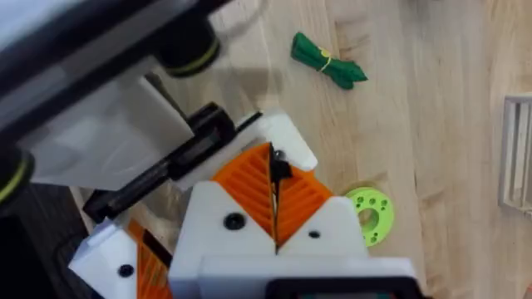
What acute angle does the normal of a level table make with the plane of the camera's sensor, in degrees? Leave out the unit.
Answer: 73
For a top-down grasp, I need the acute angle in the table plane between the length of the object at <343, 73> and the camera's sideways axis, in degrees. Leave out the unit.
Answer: 28
